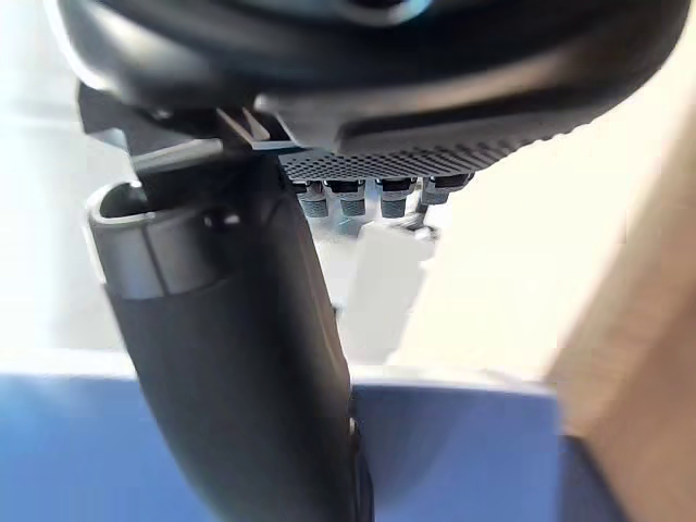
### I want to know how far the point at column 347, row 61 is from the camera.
Estimated at 4.2 cm.

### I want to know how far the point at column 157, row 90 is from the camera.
Estimated at 4.5 cm.

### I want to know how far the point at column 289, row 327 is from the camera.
Estimated at 6.4 cm.

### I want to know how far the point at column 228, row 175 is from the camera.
Estimated at 5.3 cm.

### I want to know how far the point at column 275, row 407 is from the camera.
Estimated at 6.4 cm.

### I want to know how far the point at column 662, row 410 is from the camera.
Estimated at 16.5 cm.

